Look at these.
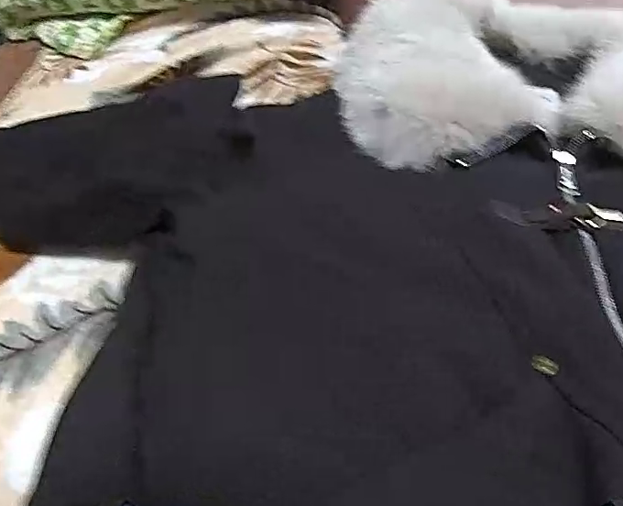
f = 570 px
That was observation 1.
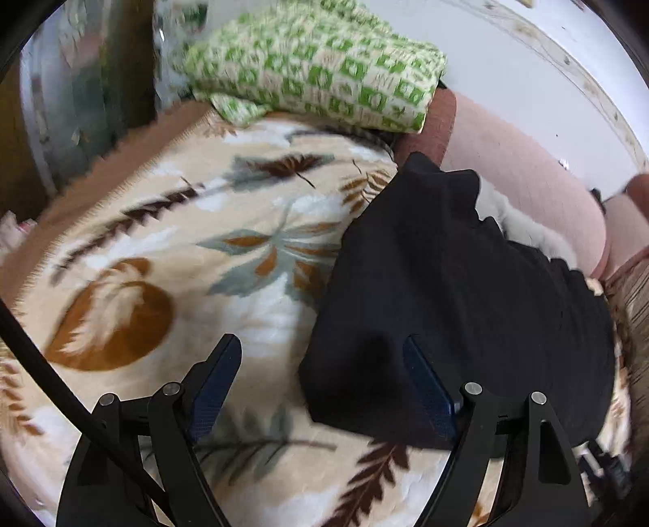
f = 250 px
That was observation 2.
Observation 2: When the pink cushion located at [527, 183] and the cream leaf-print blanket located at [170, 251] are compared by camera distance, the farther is the pink cushion.
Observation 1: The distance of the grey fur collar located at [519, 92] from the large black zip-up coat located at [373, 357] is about 276 millimetres.
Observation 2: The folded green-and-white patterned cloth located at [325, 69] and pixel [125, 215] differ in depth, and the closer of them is pixel [125, 215].
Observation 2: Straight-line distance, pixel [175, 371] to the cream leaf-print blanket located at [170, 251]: 108 millimetres.
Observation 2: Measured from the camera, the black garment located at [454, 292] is 137 millimetres away.
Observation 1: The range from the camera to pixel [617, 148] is 386 millimetres.
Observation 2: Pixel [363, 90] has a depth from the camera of 325 millimetres.
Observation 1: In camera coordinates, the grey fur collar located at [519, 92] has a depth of 413 millimetres.
